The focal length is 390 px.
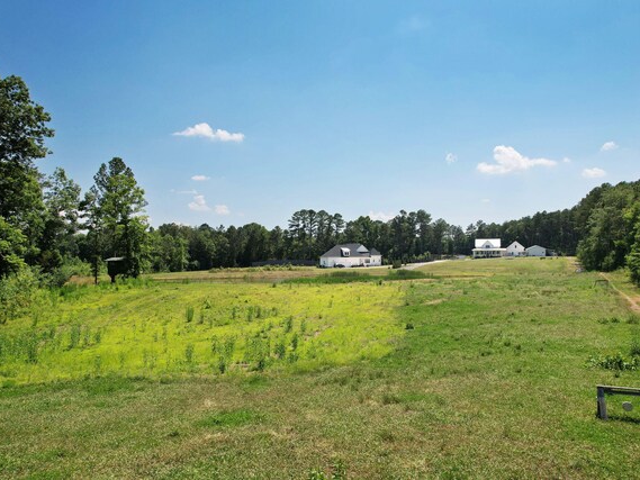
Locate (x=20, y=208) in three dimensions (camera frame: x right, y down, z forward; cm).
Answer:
(-2139, -225, 2890)

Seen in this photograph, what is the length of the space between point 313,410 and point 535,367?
27.3 feet

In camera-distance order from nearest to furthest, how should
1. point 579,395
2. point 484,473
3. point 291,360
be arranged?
point 484,473
point 579,395
point 291,360

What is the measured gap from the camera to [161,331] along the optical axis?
878 inches

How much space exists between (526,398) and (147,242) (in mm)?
43804

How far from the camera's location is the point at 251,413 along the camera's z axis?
10479 millimetres

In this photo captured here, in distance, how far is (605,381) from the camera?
11.6 meters

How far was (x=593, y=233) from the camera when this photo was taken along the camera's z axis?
65871 millimetres

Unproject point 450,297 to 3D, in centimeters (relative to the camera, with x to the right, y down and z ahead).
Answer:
(1076, 473, 3187)

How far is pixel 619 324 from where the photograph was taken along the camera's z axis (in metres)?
19.8

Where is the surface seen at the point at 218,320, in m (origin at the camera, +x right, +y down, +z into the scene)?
(-6.26, 5.04, 24.62)

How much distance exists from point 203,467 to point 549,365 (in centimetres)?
1194

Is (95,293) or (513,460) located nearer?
(513,460)

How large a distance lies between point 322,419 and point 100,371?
33.9ft

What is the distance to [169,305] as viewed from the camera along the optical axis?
29967mm

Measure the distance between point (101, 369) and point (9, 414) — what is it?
4754 mm

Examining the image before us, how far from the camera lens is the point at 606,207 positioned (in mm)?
64022

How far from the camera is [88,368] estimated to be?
52.8 feet

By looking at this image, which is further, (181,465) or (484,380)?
(484,380)

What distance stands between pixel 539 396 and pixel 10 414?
1454 centimetres

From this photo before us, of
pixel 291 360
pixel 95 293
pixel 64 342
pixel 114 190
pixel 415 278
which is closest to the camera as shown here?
pixel 291 360

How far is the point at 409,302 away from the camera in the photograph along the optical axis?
3020 centimetres

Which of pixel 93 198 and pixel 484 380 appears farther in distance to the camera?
pixel 93 198
